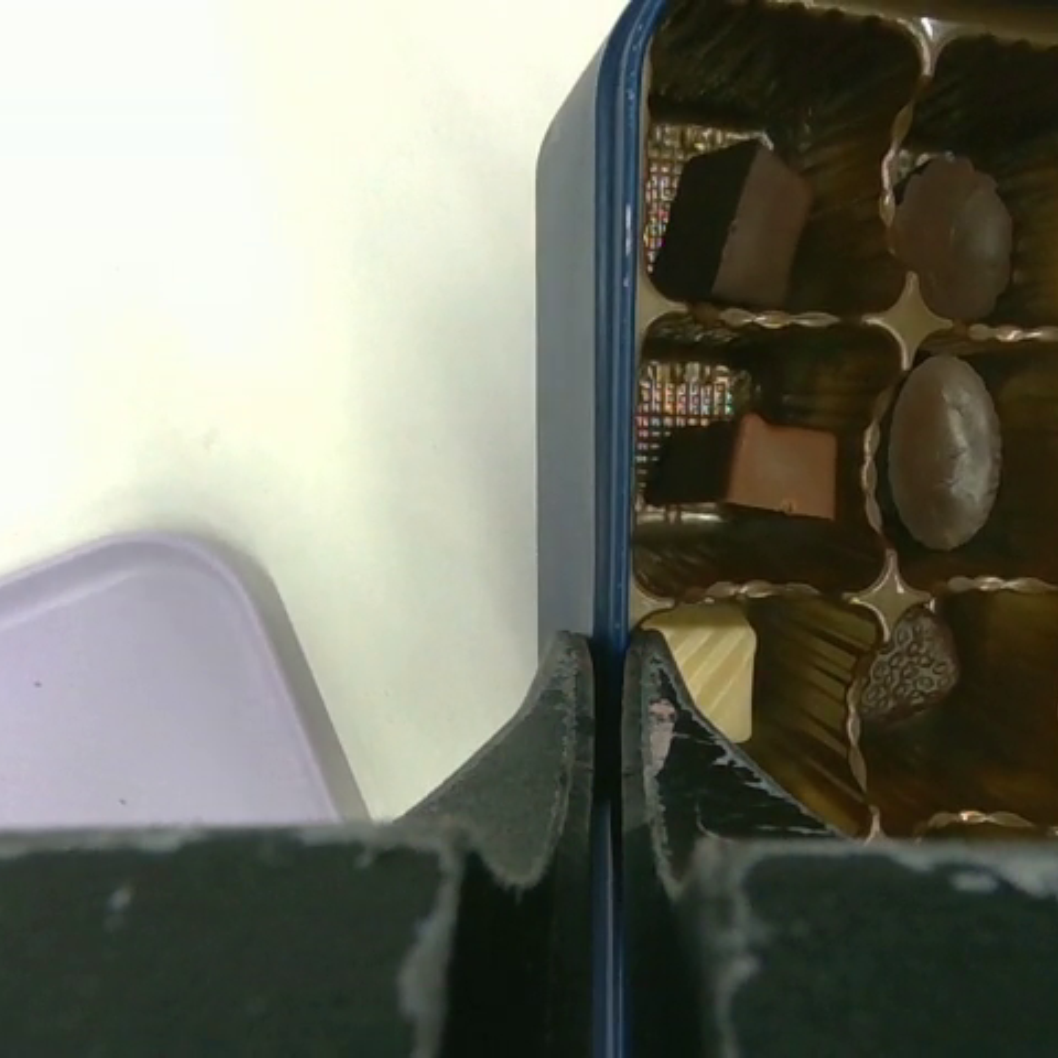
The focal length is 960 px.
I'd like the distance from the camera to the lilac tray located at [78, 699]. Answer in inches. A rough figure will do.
10in
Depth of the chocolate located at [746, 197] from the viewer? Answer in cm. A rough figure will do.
16cm
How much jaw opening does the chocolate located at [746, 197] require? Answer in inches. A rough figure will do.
1in
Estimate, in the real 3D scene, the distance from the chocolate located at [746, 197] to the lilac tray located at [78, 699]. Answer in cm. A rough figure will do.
22cm
